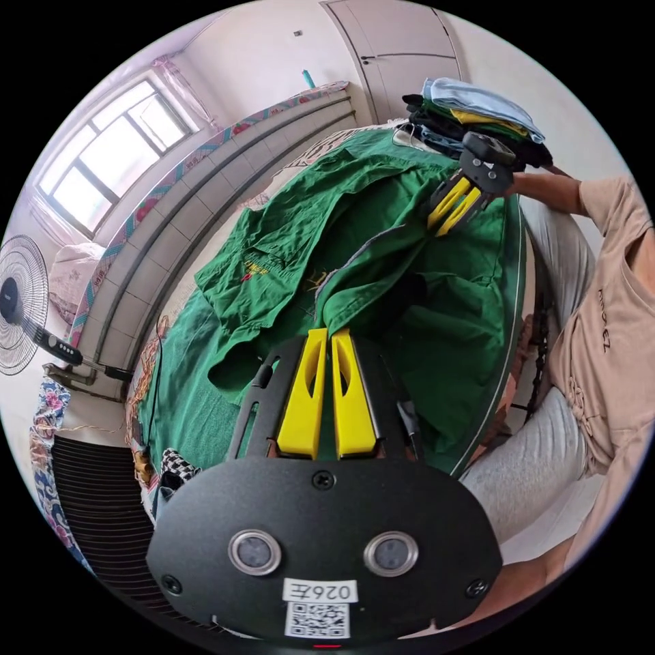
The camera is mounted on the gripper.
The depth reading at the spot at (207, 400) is 0.46 metres.
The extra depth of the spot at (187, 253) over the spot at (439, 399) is 0.85 metres.
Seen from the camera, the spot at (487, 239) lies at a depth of 0.35 metres.
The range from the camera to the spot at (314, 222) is 0.54 metres.
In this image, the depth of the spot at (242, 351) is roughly 0.43 metres.
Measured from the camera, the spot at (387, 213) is 0.46 metres away.
